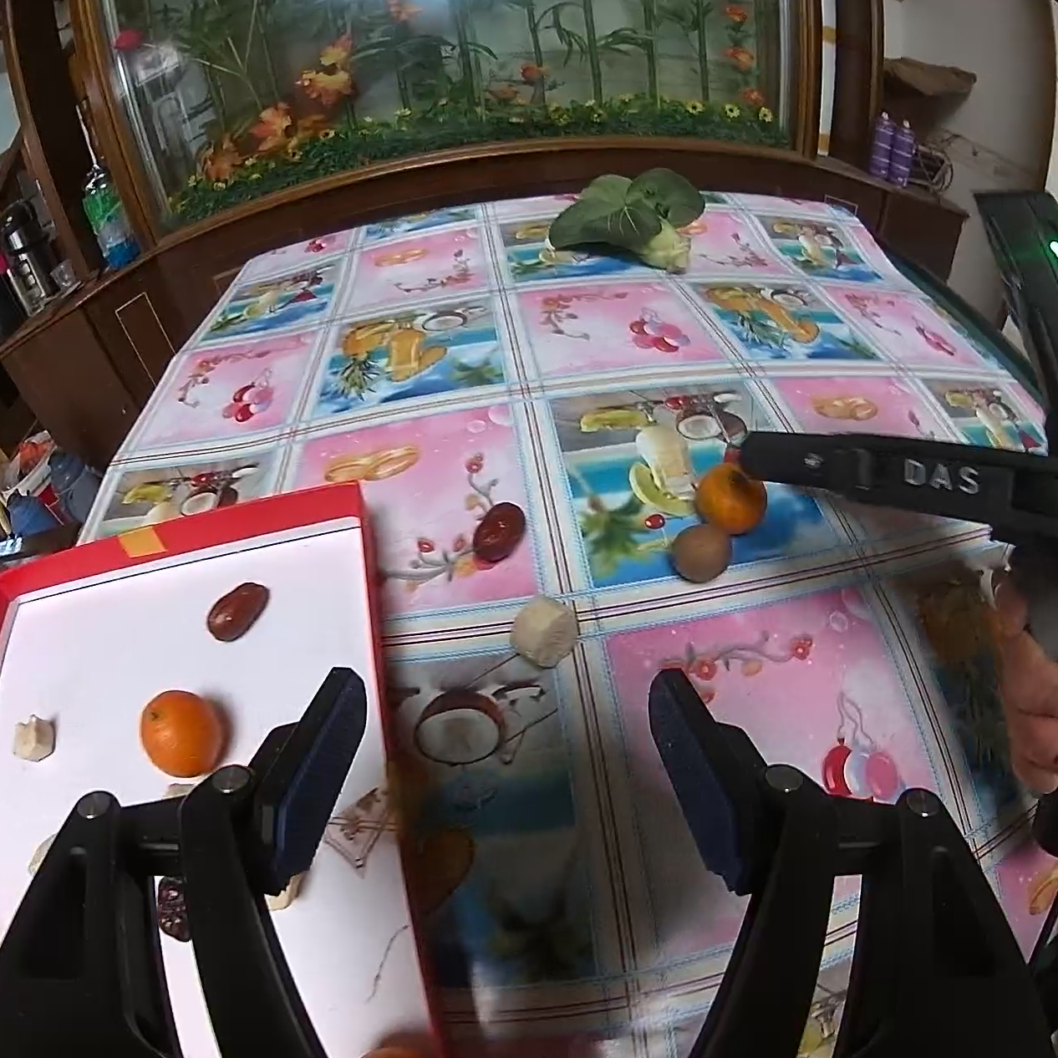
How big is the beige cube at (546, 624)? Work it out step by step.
Actual size: about 2.5 cm
Edges: (533, 665), (555, 600)
Apparent size = sqrt((555 - 533)^2 + (665 - 600)^2) = 69 px
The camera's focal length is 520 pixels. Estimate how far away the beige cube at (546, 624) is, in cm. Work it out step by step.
Distance from the camera = focal length * actual size / apparent size = 520 * 2.5 / 69 = 18.8 cm
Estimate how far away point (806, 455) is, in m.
0.148
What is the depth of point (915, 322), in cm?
33.9
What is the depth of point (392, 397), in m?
0.304
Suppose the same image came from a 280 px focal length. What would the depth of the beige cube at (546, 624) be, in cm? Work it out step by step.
Distance from the camera = focal length * actual size / apparent size = 280 * 2.5 / 69 = 10.1 cm
